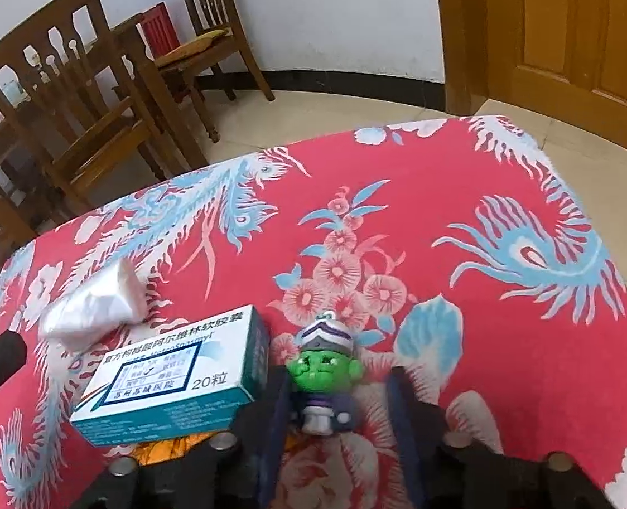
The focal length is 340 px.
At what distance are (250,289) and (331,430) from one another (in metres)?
0.086

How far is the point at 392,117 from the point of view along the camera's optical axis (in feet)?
4.204

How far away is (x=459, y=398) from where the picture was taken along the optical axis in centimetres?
11.3

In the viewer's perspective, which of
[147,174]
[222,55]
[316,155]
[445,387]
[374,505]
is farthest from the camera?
[147,174]

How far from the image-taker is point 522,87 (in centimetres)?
106.6

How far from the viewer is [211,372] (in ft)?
0.362

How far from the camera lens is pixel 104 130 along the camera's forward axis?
887 mm

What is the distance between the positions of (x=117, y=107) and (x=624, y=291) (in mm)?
1162

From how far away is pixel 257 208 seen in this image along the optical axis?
0.706ft

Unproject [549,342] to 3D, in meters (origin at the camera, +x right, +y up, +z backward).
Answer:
(0.097, -0.034, -0.114)

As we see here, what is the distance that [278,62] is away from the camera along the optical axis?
5.192ft

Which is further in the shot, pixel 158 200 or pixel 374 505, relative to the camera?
pixel 158 200

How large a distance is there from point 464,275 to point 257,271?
0.104m

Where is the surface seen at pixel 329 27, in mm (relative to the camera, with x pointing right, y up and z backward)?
(50, 989, -1249)

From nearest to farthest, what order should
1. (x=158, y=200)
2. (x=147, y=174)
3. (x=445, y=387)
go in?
(x=445, y=387), (x=158, y=200), (x=147, y=174)

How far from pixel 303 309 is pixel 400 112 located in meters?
1.336

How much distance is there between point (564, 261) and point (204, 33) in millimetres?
1963

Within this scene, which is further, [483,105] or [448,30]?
[483,105]

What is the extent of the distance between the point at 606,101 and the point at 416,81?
2.516 feet

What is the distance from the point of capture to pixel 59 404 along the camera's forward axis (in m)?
0.161

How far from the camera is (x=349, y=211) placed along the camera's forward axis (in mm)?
192

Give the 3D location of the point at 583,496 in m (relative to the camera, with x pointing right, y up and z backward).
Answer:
(0.058, -0.051, -0.042)

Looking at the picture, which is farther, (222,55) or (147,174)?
(147,174)
